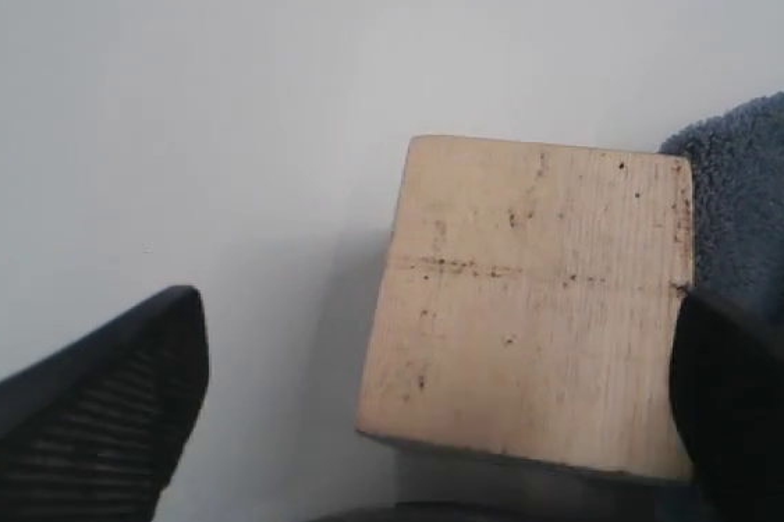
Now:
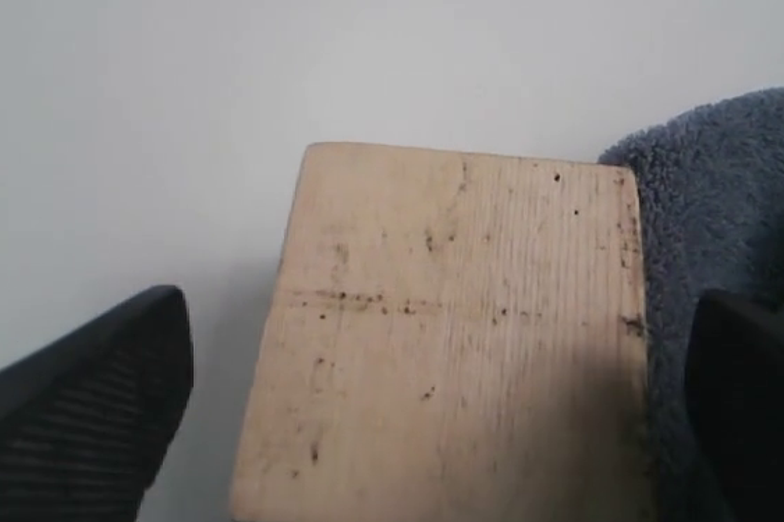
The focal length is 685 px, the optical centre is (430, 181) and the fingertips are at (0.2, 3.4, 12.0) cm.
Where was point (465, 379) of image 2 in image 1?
[540, 330]
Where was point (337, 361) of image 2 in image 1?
[438, 312]
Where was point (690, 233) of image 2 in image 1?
[739, 213]
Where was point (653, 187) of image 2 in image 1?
[708, 172]
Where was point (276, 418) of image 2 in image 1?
[391, 354]
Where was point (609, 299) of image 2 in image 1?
[662, 269]
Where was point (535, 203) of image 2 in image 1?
[602, 187]
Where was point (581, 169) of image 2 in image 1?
[642, 158]
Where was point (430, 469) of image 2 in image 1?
[512, 398]
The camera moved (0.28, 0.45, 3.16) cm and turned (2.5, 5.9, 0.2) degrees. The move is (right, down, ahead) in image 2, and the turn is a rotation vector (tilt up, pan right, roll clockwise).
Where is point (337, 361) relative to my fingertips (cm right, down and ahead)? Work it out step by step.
Same point in image 1: (438, 312)
Lens distortion: small
With the camera's turn undone = (438, 312) rotated by (-2.5, -5.9, -0.2) degrees = (368, 344)
Shift in x = 368 − 337 = 31 px
Pixels from centre = 368 − 430 = -62 px
Depth = (focal length × move right − pixels from centre × move ahead) ÷ shift = (685 × 0.28 − (-62) × 3.16) ÷ 31 = (191.8 − (-195.92)) ÷ 31 = 387.72 ÷ 31 = 12.5 cm
Right of the camera = (x − centre x) × depth ÷ focal length = (337 − 430) × 12.5 ÷ 685 = -1.7 cm
Down from the camera = (y − centre y) × depth ÷ focal length = (361 − 181) × 12.5 ÷ 685 = 3.3 cm
From the fingertips = (right, down, depth) − fingertips = (-1.7, 3.3, 12.5) − (0.2, 3.4, 12.0) = (-1.9, -0.1, 0.5) cm
Between the fingers? maybe
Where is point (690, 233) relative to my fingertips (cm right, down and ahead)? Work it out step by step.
Same point in image 1: (739, 213)
Lens distortion: small
With the camera's turn undone = (739, 213) rotated by (-2.5, -5.9, -0.2) degrees = (658, 240)
Shift in x = 658 − 690 = -32 px
Pixels from centre = 658 − 430 = 228 px
Depth = (focal length × move right − pixels from centre × move ahead) ÷ shift = (685 × 0.28 − 228 × 3.16) ÷ (-32) = (191.8 − 720.48) ÷ (-32) = -528.68 ÷ (-32) = 16.5 cm
Right of the camera = (x − centre x) × depth ÷ focal length = (690 − 430) × 16.5 ÷ 685 = 6.3 cm
Down from the camera = (y − centre y) × depth ÷ focal length = (233 − 181) × 16.5 ÷ 685 = 1.3 cm
From the fingertips = (right, down, depth) − fingertips = (6.3, 1.3, 16.5) − (0.2, 3.4, 12.0) = (6.1, -2.1, 4.5) cm
Between the fingers? no
